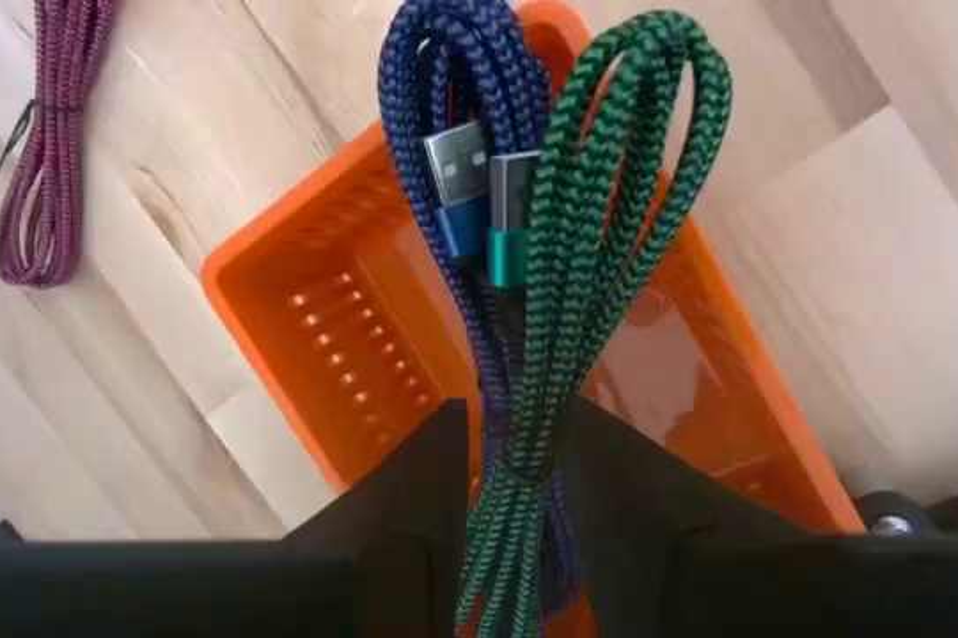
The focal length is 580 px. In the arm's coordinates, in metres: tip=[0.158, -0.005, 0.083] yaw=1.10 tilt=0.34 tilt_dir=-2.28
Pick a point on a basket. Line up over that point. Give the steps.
Basket: pixel (282, 337)
Where the gripper would land: (517, 420)
Gap right in the picture ~ -0.075 m
Gap up in the picture ~ -0.001 m
Picture right, in the arm's axes = (cos(yaw), sin(yaw)) = (cos(1.10), sin(1.10)) = (0.454, 0.891)
Picture up, in the arm's axes = (-sin(yaw), cos(yaw)) = (-0.891, 0.454)
Move = gap right * picture right + gap up * picture up = -0.075 * (0.454, 0.891) + (-0.001) * (-0.891, 0.454) = (-0.033, -0.067) m
New position = tip + move = (0.158, -0.005) + (-0.033, -0.067) = (0.125, -0.072) m
Length of the move = sqrt((-0.033)**2 + (-0.067)**2) = 0.075 m
Already lined up (within 0.02 m)? 0.075 >= 0.02, so no
